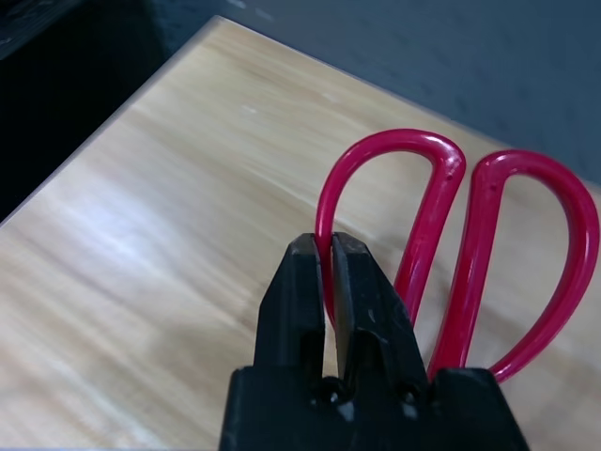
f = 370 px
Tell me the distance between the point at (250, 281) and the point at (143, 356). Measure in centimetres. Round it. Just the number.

6

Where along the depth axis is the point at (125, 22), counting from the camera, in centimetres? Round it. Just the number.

50

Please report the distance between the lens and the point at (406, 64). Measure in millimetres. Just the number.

216

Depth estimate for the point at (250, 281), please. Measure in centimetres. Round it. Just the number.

19

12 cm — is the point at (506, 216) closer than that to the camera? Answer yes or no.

No.

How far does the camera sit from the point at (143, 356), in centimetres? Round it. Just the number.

17

